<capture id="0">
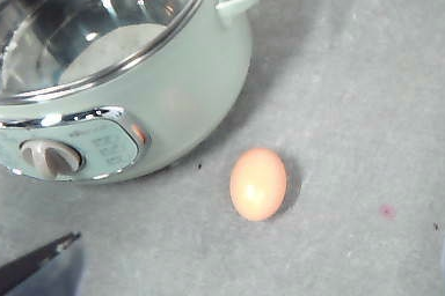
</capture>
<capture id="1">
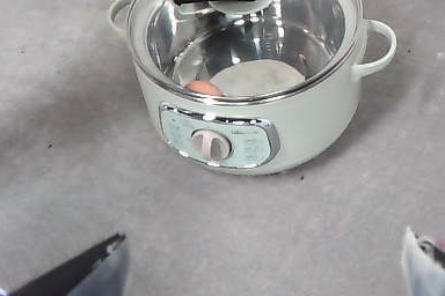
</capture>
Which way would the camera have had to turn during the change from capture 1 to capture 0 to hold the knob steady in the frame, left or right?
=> left
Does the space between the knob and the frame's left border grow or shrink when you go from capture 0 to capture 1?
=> grow
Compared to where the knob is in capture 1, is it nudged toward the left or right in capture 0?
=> left
